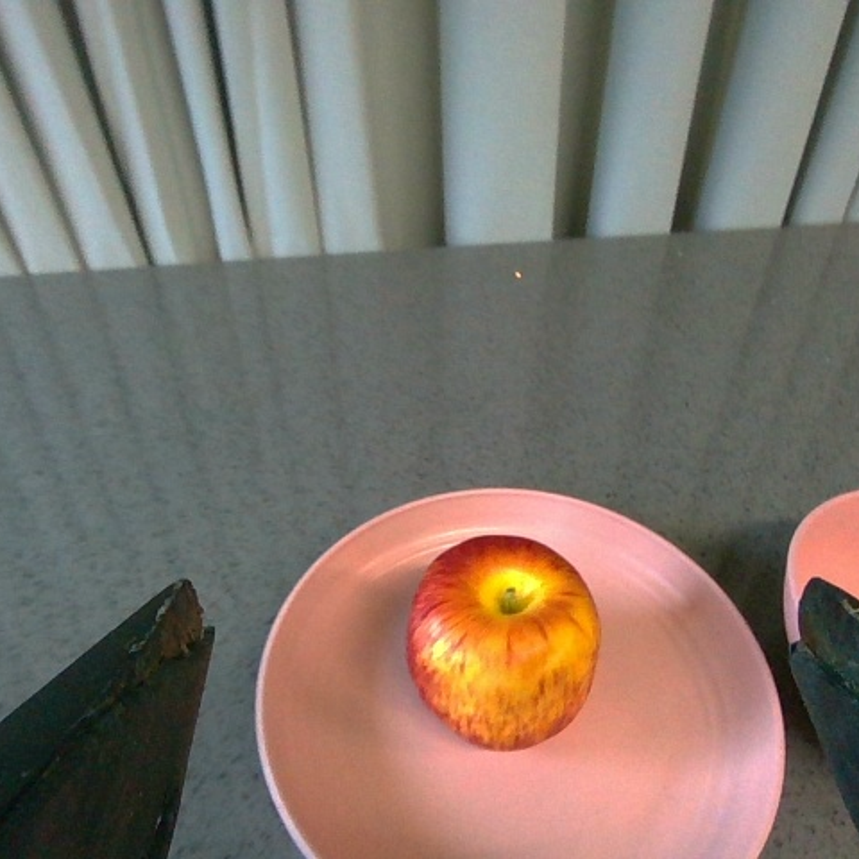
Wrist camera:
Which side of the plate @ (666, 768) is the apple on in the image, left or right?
left

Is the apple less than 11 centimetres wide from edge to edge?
yes

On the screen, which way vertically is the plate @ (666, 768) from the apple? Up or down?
down

